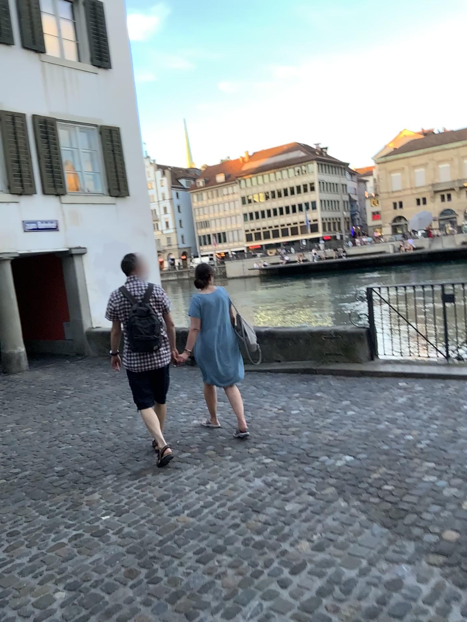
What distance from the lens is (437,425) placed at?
174 inches

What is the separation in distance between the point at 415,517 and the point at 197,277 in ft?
8.81

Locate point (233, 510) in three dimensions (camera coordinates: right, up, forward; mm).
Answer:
(7, -1272, 3201)

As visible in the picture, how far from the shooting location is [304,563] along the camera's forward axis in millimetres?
2535

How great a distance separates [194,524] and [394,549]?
3.72 ft

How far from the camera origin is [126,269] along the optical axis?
4168 mm

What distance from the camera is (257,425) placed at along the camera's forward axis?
4891 millimetres

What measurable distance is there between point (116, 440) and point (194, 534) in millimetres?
2055

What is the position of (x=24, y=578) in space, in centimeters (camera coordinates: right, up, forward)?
(-106, -140, 265)

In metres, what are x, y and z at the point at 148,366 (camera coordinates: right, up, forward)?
(-0.67, -0.50, 4.16)

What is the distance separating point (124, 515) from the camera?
3281mm

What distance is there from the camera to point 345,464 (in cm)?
374

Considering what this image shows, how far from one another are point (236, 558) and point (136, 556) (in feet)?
1.80

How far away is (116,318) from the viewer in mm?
4125

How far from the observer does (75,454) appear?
14.7 ft

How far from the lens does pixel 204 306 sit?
466cm

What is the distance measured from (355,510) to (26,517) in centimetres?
208
